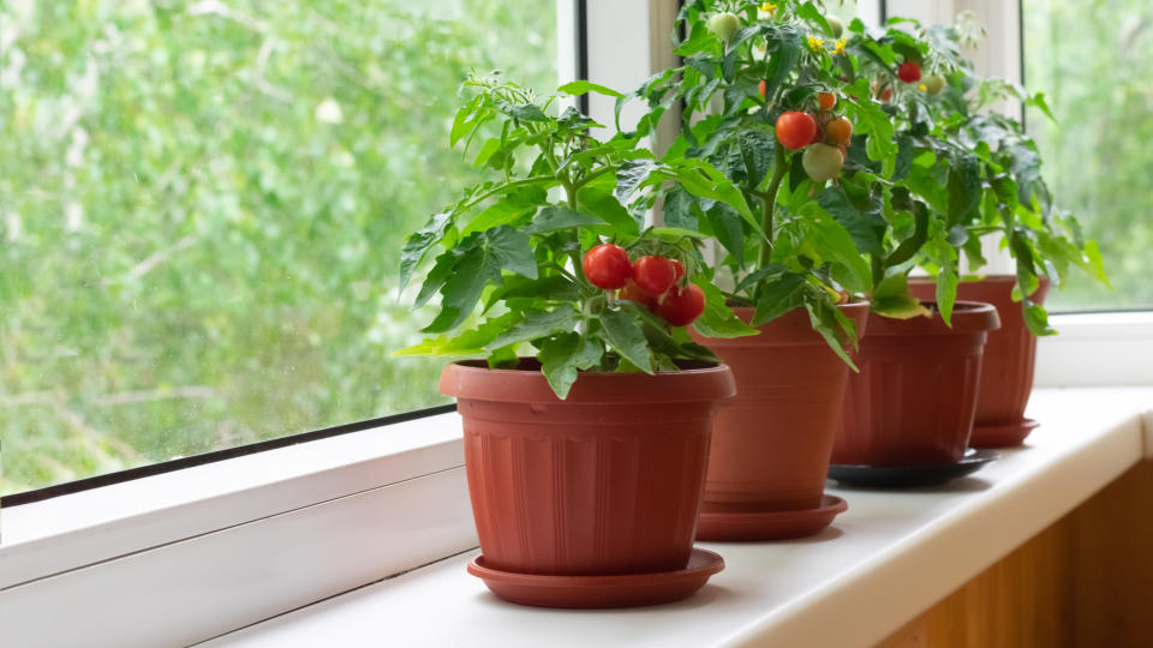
**From this vantage point, how far off is the tomato plant at x=561, y=245 in meters?**
1.27 metres

**Depth comparison between the pot saucer at x=601, y=583 and the black plastic saucer at x=909, y=472: which is farther?**
the black plastic saucer

**Can you estimate how long the plant pot rim at x=589, y=384 is in meters?**
0.18 metres

**What's the minimum gripper opening that fits around the tomato plant at x=561, y=245 in meters?**
0.22 metres

